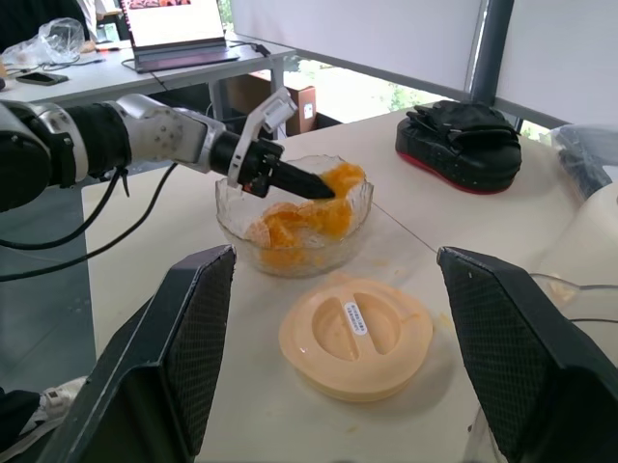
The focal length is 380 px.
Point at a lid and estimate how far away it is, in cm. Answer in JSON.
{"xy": [354, 335], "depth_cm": 33.5}
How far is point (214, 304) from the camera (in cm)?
8.4
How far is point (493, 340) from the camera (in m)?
0.074
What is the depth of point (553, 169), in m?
0.615
